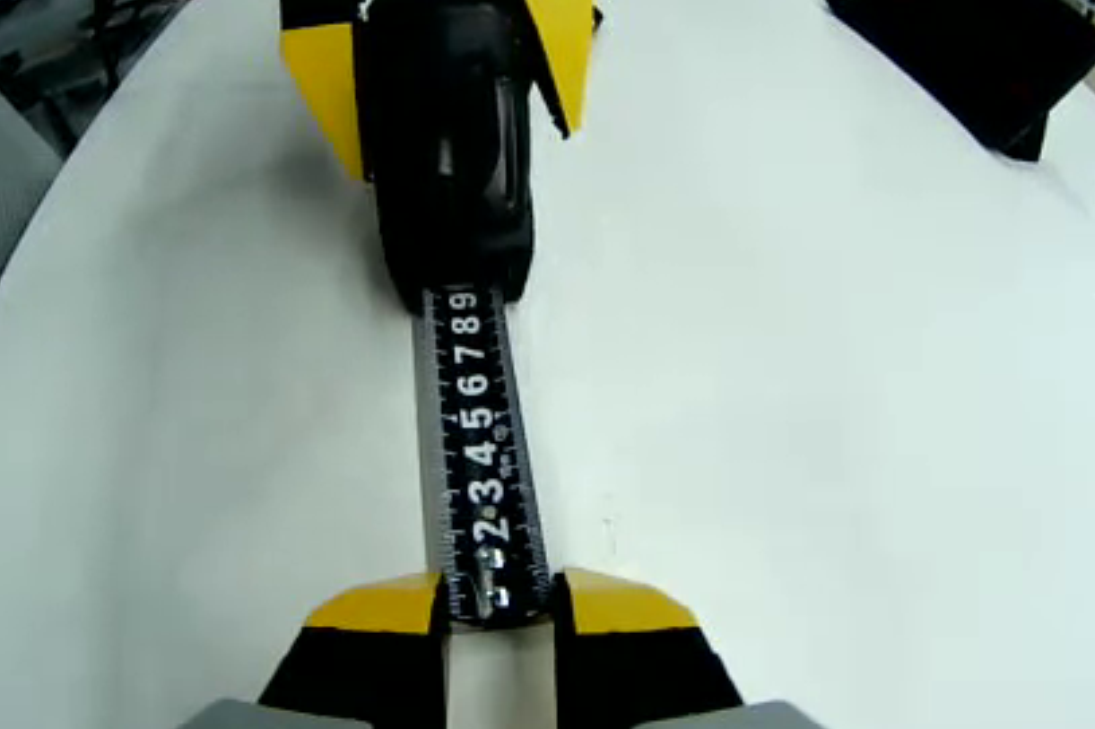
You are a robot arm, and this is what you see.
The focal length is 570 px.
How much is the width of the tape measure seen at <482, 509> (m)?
0.024 metres.
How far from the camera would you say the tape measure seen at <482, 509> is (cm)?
12.7 centimetres.
